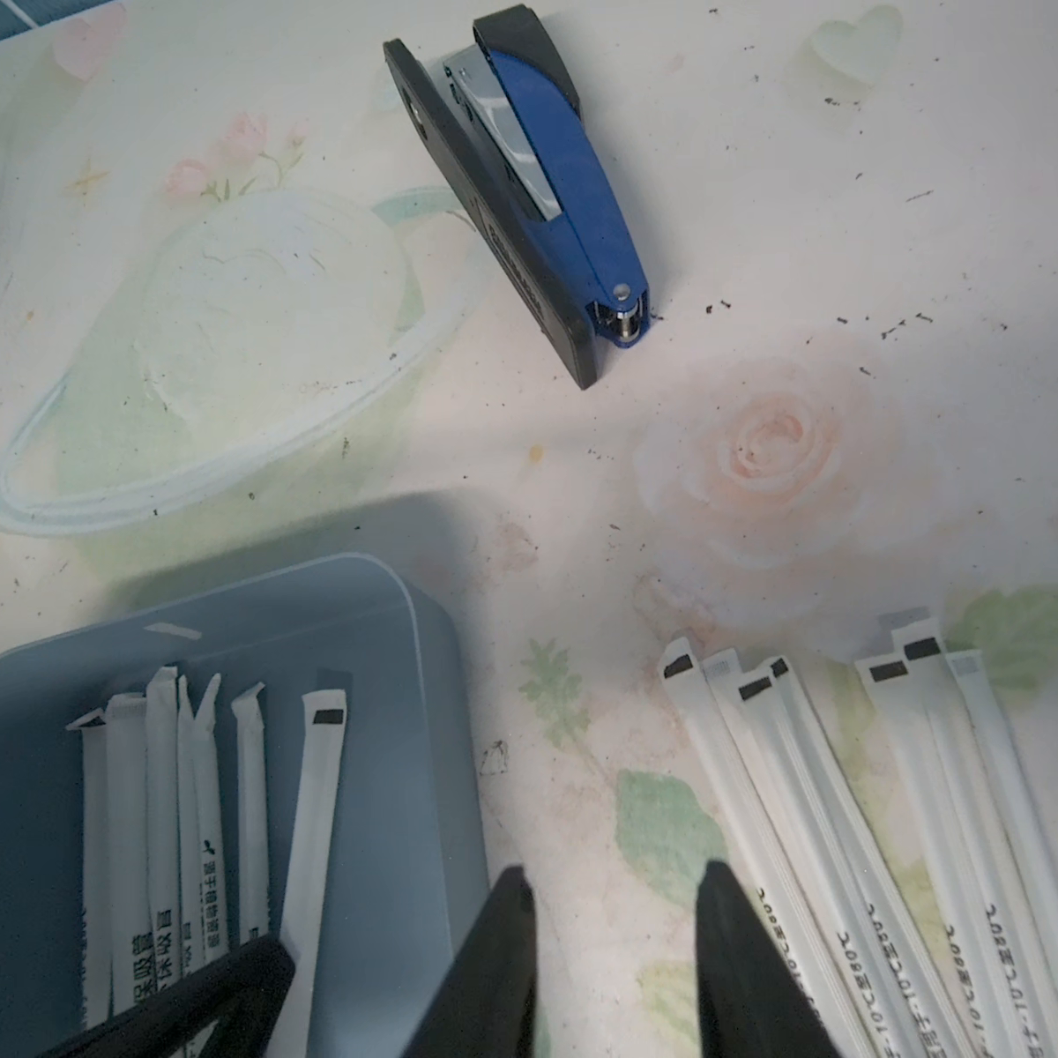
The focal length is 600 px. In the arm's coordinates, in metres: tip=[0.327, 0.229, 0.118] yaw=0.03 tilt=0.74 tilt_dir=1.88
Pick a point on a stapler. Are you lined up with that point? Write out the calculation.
Stapler: pixel (495, 115)
Where the gripper would land if lowered vertically: (679, 792)
Gap right in the picture ≈ -0.064 m
Gap up in the picture ≈ 0.239 m
Picture right, in the arm's axes = (cos(yaw), sin(yaw)) = (cos(0.03), sin(0.03)) = (1.000, 0.030)
Picture up, in the arm's axes = (-sin(yaw), cos(yaw)) = (-0.030, 1.000)
Move = gap right × picture right + gap up × picture up = -0.064 × (1.000, 0.030) + 0.239 × (-0.030, 1.000) = (-0.071, 0.237) m
New position = tip + move = (0.327, 0.229) + (-0.071, 0.237) = (0.256, 0.466) m
Distance to move = √((-0.071)² + 0.237²) = 0.247 m
Lined up (within 0.02 m)? 0.247 ≥ 0.02, so no
